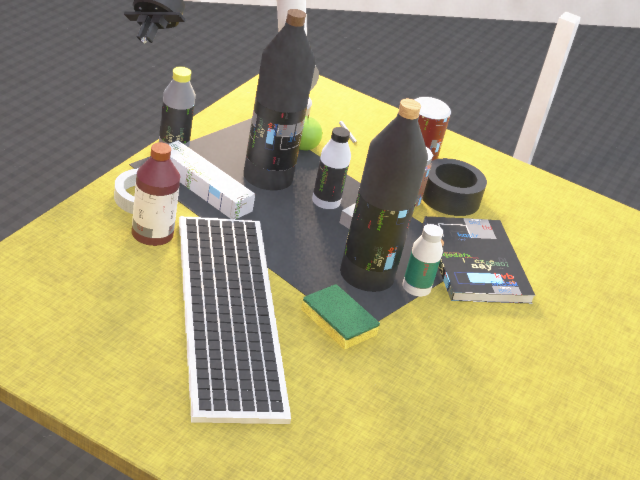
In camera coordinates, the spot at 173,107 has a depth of 1.8 m.
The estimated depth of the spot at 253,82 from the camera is 2.2 m.
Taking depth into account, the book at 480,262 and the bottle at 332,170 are 0.3 m apart.
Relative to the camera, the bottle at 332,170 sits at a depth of 1.8 m.
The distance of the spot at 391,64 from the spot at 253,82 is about 2.0 m.
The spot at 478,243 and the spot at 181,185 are 0.5 m apart.
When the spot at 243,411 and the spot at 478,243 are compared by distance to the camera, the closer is the spot at 243,411.
